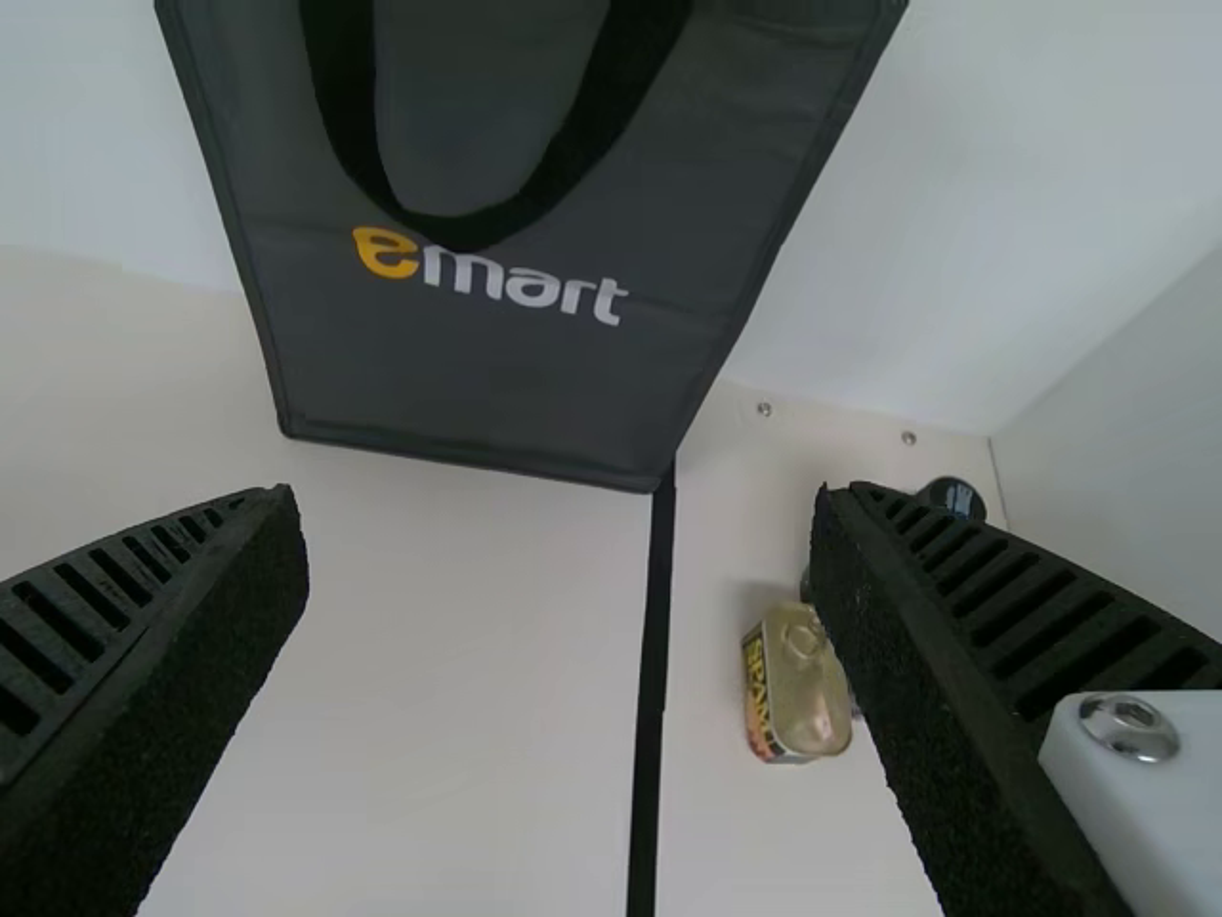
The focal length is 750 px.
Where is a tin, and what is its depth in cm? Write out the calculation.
Position in the image: (799, 684)
Endpoints: (792, 602), (803, 762)
Size in the image = sqrt((803 - 792)^2 + (762 - 602)^2) = 160 px
Physical size ≈ 10.4 cm
Distance from the camera = focal length * physical size / size in the image = 750 * 10.4 / 160 = 48.8 cm
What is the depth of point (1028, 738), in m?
0.066
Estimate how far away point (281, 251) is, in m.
0.412
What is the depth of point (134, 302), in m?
0.596
